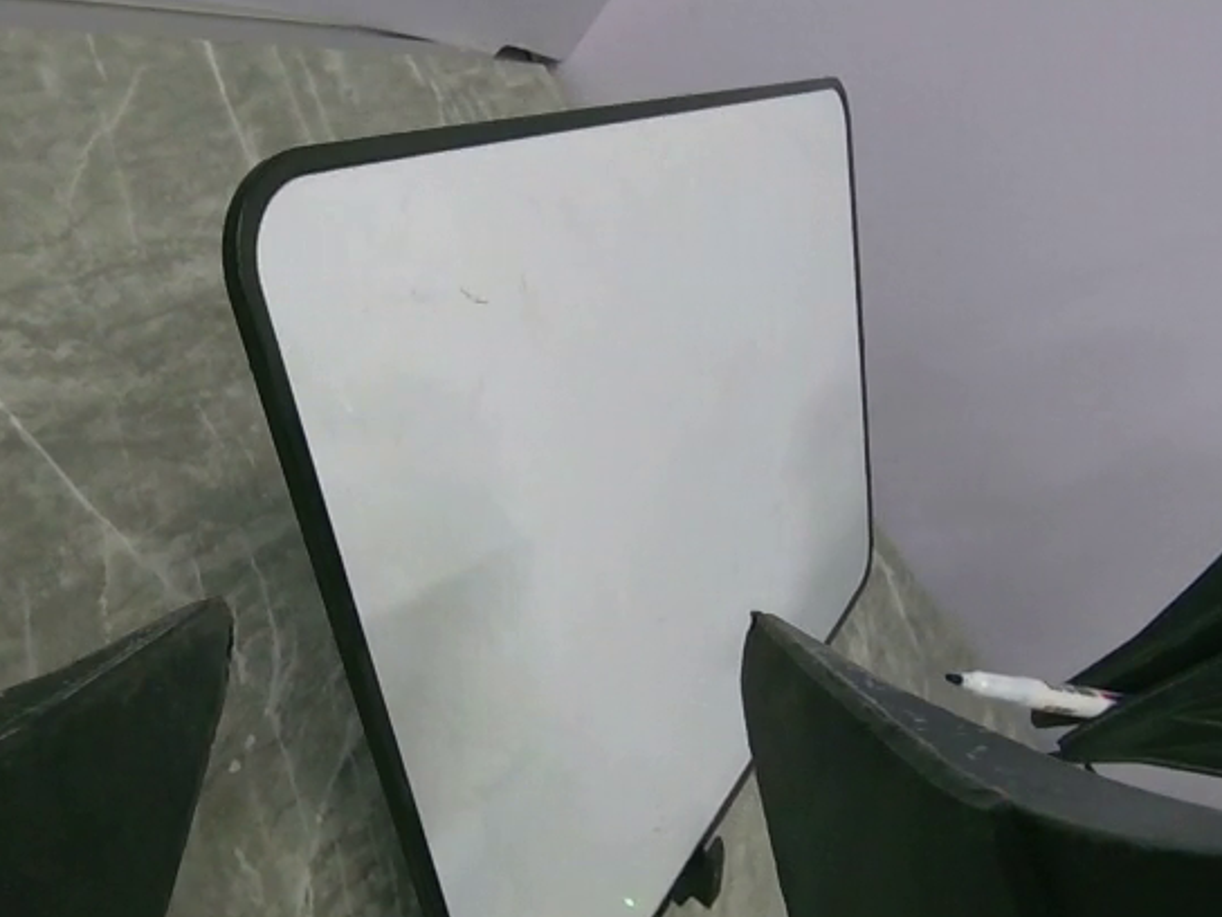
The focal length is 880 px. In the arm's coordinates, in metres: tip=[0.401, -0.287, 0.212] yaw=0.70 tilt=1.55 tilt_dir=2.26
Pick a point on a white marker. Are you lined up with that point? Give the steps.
White marker: pixel (1070, 700)
Spot straight below the gripper: (162, 889)
Offset right in the image ≈ 0.238 m
Offset up in the image ≈ 0.060 m
Image right, in the arm's axes = (cos(yaw), sin(yaw)) = (cos(0.70), sin(0.70)) = (0.765, 0.644)
Image up, in the arm's axes = (-sin(yaw), cos(yaw)) = (-0.644, 0.765)
Move = offset right × image right + offset up × image up = 0.238 × (0.765, 0.644) + 0.060 × (-0.644, 0.765) = (0.143, 0.199) m
Target = tip + move = (0.401, -0.287) + (0.143, 0.199) = (0.544, -0.088) m
Length of the move = √(0.143² + 0.199²) = 0.245 m
Lined up (within 0.02 m)? 0.245 ≥ 0.02, so no
